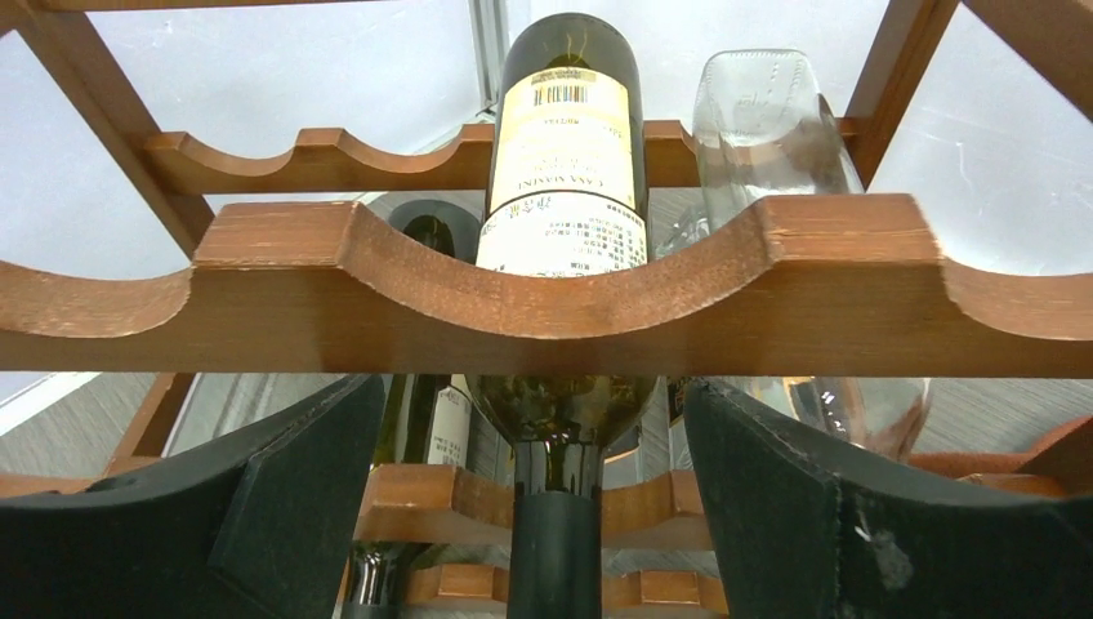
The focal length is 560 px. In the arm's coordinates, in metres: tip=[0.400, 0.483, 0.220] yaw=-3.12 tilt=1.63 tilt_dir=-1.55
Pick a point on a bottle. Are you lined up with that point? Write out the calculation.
Bottle: at (567, 196)
Going straight down, the gripper lands at: (535, 458)
Error right in the image ~ 0.014 m
Error up in the image ~ 0.086 m
Image right, in the arm's axes = (cos(yaw), sin(yaw)) = (cos(-3.12), sin(-3.12)) = (-1.000, -0.022)
Image up, in the arm's axes = (-sin(yaw), cos(yaw)) = (0.022, -1.000)
Move = error right * image right + error up * image up = 0.014 * (-1.000, -0.022) + 0.086 * (0.022, -1.000) = (-0.012, -0.086) m
New position = tip + move = (0.400, 0.483) + (-0.012, -0.086) = (0.388, 0.397) m
Length of the move = sqrt((-0.012)**2 + (-0.086)**2) = 0.087 m
Lined up (within 0.02 m)? 0.087 >= 0.02, so no
